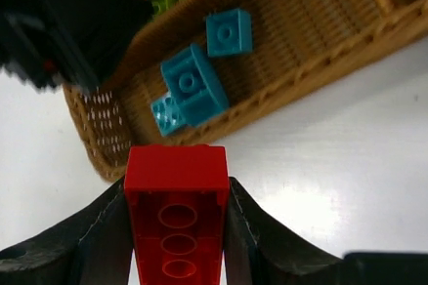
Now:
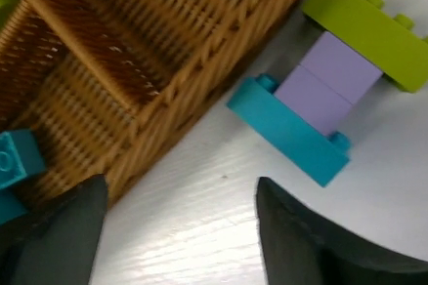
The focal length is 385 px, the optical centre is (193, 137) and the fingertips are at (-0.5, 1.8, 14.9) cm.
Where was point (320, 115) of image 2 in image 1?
out of view
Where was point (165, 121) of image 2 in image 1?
[414, 26]
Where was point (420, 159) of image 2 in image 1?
out of view
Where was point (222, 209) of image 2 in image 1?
[397, 125]
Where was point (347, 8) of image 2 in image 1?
out of view
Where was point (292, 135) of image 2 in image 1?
out of view
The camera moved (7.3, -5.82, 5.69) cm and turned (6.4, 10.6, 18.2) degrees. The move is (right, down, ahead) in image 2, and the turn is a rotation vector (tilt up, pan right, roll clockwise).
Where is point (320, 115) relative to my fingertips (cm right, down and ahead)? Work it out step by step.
Match in image 1: out of view, so can't triangulate
Depth by eye ≈ 18.2 cm
Right of the camera = (x - centre x) * depth / focal length = (320 - 193) * 18.2 / 385 = 6.0 cm
Down from the camera = (y - centre y) * depth / focal length = (115 - 137) * 18.2 / 385 = -1.0 cm
Offset = (right, down, depth) - fingertips = (6.0, -1.0, 18.2) - (-0.5, 1.8, 14.9) = (6.5, -2.8, 3.3) cm
Between the fingers? no
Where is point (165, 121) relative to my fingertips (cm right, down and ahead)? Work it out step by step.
Match in image 1: (414, 26)
Lens distortion: small
Without the rotation = (414, 26) rotated by (-6.4, -10.6, -18.2) degrees = (290, 31)
Disparity in x = 290 - 165 = 125 px
Pixels from centre = 290 - 193 = 97 px
Depth = (focal length * move right - pixels from centre * move ahead) / disparity = (385 * 7.3 - 97 * 5.69) / 125 = (2810.5 - 551.93) / 125 = 2258.57 / 125 = 18.1 cm
Right of the camera = (x - centre x) * depth / focal length = (165 - 193) * 18.1 / 385 = -1.3 cm
Down from the camera = (y - centre y) * depth / focal length = (121 - 137) * 18.1 / 385 = -0.8 cm
Offset = (right, down, depth) - fingertips = (-1.3, -0.8, 18.1) - (-0.5, 1.8, 14.9) = (-0.8, -2.6, 3.2) cm
Between the fingers? no
